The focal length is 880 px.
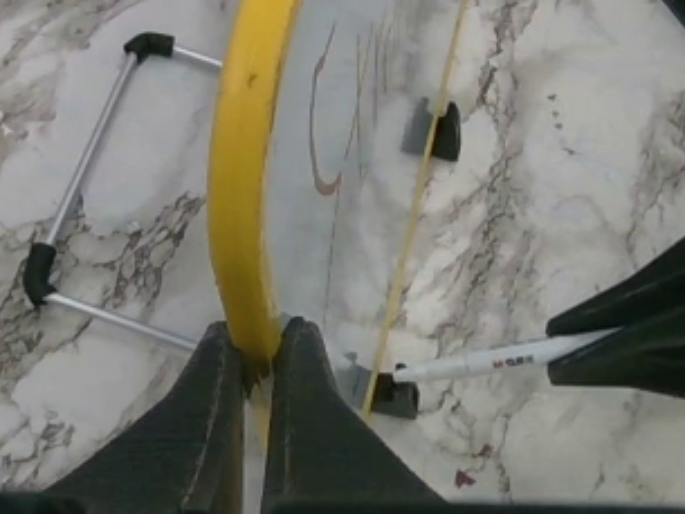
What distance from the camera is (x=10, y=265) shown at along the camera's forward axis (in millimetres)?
364

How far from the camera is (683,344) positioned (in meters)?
0.290

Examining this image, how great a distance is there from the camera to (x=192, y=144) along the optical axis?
413 mm

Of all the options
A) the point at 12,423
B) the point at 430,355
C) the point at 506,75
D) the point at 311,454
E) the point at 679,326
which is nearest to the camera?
the point at 311,454

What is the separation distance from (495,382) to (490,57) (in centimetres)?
19.1

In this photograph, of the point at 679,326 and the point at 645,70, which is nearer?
the point at 679,326

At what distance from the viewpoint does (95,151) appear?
1.308ft

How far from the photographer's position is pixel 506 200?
0.450 m

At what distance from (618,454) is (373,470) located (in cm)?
34.5

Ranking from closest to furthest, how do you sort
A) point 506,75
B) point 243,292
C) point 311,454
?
1. point 311,454
2. point 243,292
3. point 506,75

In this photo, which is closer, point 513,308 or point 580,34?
point 513,308

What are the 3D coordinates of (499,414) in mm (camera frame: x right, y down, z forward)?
(69, 70, 396)

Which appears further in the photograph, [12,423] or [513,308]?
[513,308]

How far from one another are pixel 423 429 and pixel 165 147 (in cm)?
17.4

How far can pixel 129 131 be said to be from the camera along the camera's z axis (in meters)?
0.408

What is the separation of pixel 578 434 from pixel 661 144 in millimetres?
185

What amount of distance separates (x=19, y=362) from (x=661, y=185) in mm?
341

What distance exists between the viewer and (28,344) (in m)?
0.352

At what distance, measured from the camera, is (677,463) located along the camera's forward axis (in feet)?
1.341

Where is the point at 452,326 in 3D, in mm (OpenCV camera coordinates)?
(50, 32, 410)

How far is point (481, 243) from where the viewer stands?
43.5 centimetres

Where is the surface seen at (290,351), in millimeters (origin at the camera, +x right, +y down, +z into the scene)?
(-8, 14, 129)

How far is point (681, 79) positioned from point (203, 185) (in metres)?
0.299
